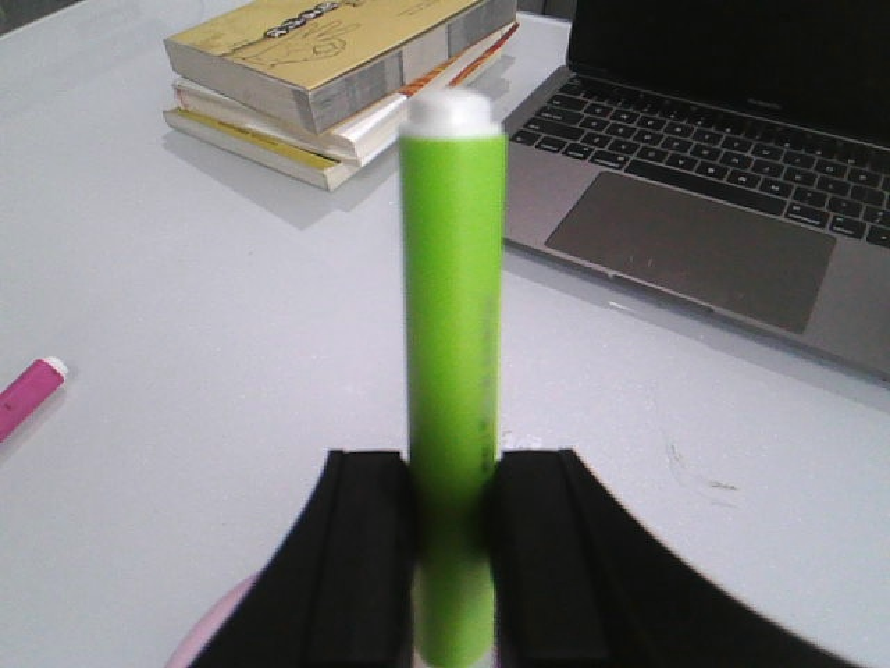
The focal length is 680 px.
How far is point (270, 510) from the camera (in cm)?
28.5
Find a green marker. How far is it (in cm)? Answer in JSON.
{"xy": [452, 145], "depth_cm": 8.4}
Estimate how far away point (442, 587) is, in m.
0.11
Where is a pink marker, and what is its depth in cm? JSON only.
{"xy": [38, 382], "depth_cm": 31.9}
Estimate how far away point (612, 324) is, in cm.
35.2
